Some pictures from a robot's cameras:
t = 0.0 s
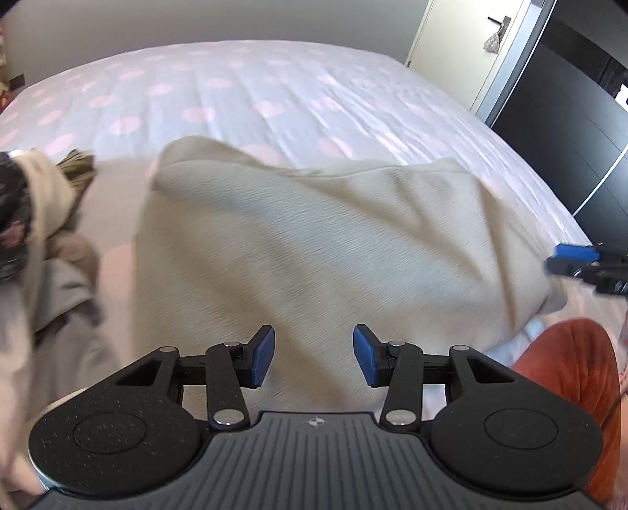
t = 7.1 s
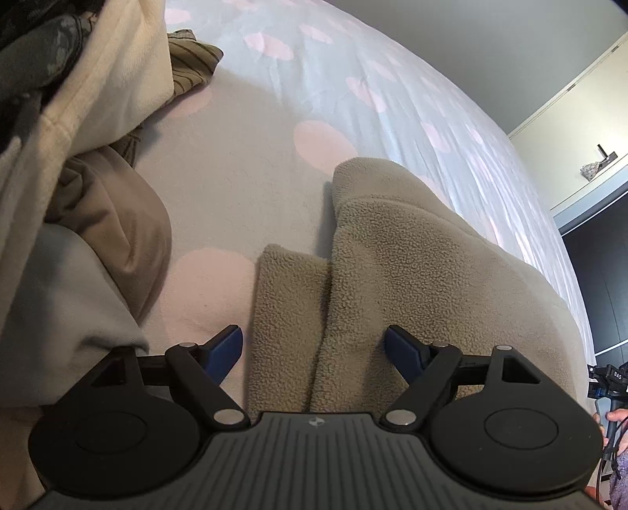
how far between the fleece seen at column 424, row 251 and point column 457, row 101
870 millimeters
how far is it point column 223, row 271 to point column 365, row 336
86 millimeters
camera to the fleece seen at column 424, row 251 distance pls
163 millimeters
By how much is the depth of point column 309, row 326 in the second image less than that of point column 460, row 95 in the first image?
1625 millimeters
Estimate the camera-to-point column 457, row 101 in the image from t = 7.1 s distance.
750 millimeters
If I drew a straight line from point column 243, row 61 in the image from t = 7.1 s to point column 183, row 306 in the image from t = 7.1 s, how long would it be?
273 millimeters
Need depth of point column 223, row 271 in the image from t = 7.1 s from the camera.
162 millimeters
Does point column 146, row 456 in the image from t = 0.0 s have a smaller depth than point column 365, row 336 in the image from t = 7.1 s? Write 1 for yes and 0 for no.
1
